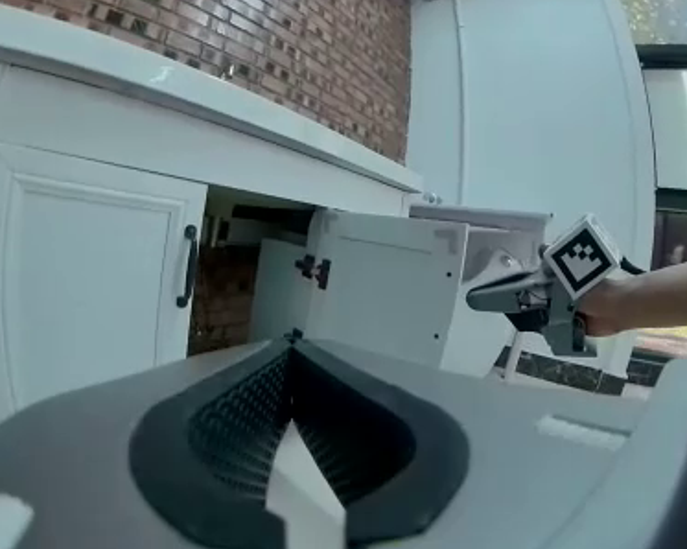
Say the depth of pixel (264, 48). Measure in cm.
79.7 centimetres
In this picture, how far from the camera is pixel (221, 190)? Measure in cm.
41.1 centimetres
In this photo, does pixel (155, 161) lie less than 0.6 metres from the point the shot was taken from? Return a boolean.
true
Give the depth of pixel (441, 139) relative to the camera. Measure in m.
1.651 metres
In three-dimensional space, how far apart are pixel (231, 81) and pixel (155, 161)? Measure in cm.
69.3 centimetres
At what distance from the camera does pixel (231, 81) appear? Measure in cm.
74.2 centimetres
